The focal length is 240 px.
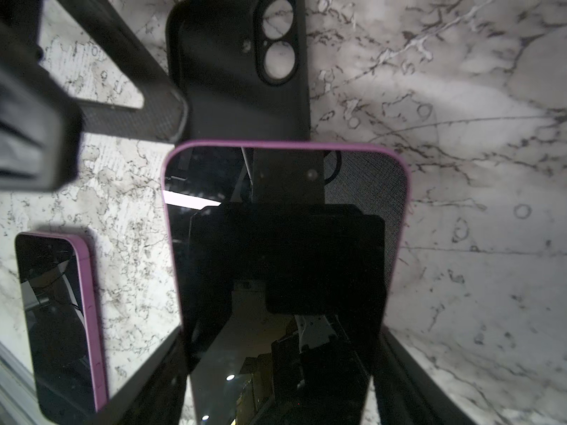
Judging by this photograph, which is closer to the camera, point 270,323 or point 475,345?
point 270,323

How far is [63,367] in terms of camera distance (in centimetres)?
18.2

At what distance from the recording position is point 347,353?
8.8cm

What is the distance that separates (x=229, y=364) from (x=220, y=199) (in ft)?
0.197

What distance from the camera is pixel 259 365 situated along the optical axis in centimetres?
9.1

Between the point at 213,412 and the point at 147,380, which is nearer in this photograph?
the point at 147,380

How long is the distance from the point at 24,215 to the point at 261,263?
227mm

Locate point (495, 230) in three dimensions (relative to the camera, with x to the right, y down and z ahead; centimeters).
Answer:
(8.7, 0.7, 9.9)

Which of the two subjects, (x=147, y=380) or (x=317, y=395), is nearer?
(x=147, y=380)

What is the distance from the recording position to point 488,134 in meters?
0.095

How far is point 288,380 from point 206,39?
0.155m

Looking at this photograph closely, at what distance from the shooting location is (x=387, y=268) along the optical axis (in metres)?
0.078

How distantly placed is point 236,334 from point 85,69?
0.182 m

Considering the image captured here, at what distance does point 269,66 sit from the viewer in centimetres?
11.8

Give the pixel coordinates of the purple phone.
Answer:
(283,257)

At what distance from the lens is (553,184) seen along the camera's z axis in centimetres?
9.1

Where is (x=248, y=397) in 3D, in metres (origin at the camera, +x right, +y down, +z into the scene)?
(-0.014, 0.068, 0.096)

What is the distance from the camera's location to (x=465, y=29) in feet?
0.304
